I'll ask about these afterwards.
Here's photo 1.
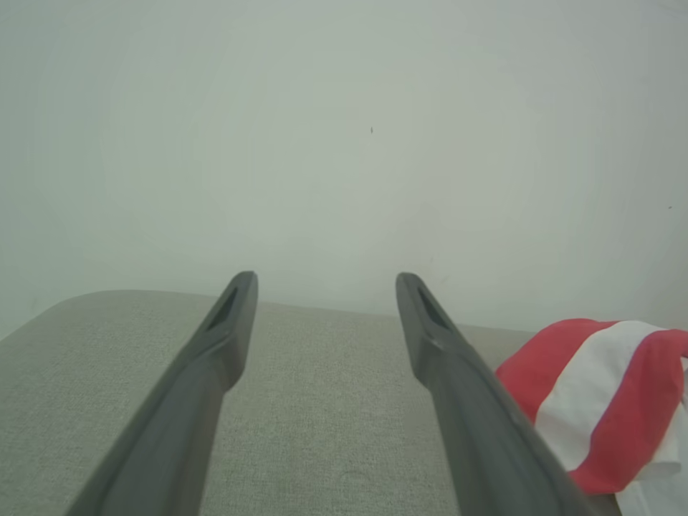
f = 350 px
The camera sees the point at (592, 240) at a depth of 67.5 cm.
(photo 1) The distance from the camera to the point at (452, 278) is 67.7 cm.
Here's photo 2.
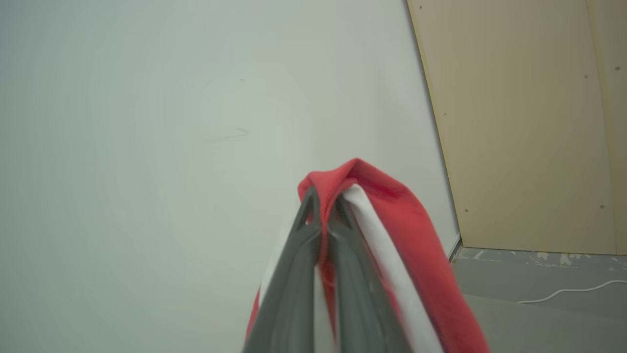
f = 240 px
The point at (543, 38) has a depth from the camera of 64.5 cm.
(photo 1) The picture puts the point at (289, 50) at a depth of 54.1 cm.
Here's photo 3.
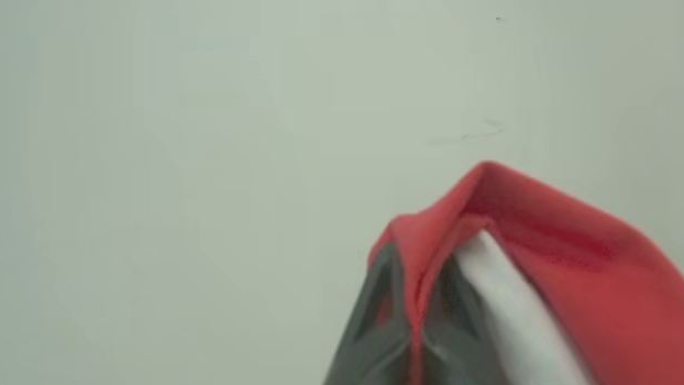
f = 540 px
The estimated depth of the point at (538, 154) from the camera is 56.9 cm.
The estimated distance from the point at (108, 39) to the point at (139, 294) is 19.0 cm.
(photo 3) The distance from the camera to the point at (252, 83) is 45.7 cm.
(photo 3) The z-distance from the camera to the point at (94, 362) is 38.2 cm.
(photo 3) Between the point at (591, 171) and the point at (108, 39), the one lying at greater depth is the point at (591, 171).
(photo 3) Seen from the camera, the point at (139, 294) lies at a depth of 40.1 cm.
